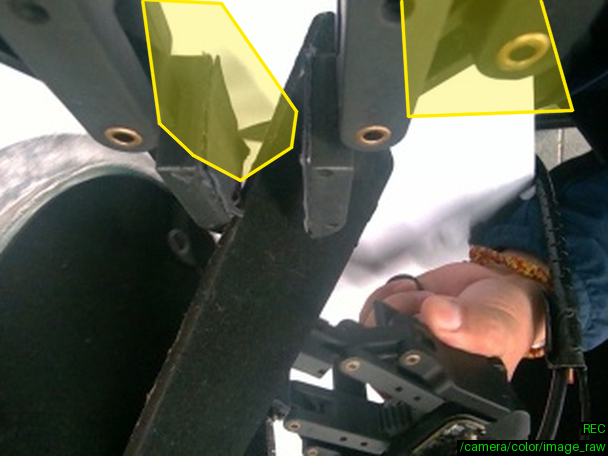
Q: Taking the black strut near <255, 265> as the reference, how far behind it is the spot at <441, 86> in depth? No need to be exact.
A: About 113 millimetres.
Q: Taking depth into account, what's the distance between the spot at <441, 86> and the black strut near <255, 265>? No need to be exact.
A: About 160 millimetres.
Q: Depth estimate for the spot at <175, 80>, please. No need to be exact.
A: About 70 millimetres.
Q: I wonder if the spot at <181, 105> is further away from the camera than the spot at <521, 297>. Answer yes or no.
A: No.
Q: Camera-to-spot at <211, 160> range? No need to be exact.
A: About 73 millimetres.
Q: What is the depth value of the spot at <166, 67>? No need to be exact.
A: About 68 millimetres.
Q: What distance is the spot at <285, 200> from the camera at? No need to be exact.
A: About 96 millimetres.
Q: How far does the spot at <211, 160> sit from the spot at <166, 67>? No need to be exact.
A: About 17 millimetres.
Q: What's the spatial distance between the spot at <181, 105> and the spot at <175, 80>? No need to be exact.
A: About 4 millimetres.
